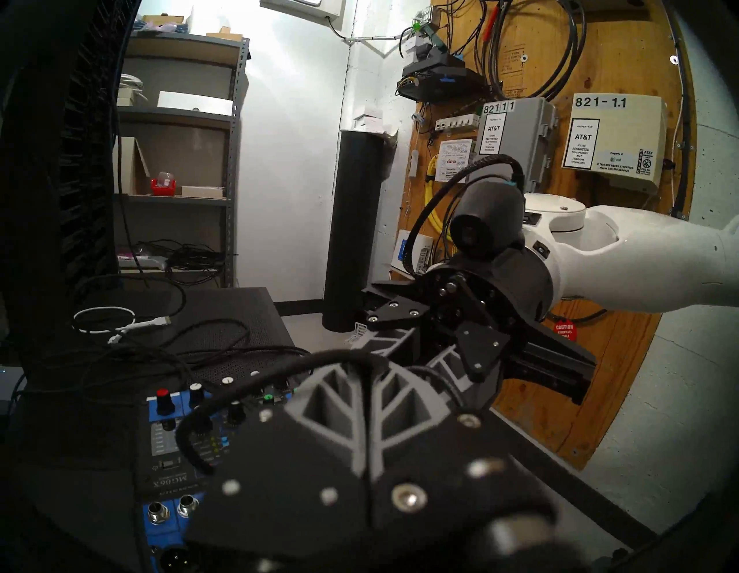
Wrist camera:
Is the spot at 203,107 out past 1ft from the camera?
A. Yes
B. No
A
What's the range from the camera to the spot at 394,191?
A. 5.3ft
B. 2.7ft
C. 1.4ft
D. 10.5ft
A
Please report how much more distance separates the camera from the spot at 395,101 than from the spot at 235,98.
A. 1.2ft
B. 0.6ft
A
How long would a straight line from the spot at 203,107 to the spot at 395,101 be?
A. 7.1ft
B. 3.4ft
B
